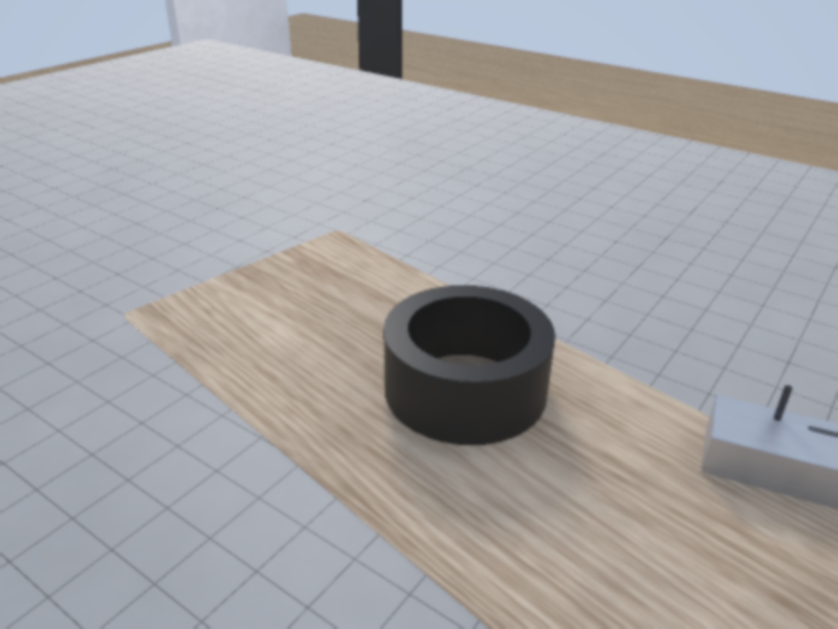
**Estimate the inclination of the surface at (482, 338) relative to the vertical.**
0 degrees.

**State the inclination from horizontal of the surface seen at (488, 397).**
90 degrees.

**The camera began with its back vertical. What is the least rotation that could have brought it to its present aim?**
33 degrees.

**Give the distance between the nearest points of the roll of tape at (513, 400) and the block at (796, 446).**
0.095m.

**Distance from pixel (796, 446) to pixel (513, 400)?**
0.153m.

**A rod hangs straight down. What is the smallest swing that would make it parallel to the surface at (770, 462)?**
1 degree.

